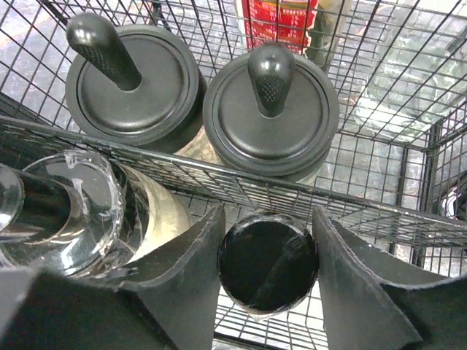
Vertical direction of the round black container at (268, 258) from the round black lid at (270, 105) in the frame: down
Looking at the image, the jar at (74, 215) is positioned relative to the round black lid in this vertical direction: down.
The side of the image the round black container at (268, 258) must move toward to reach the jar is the left.
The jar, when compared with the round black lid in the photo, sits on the left.
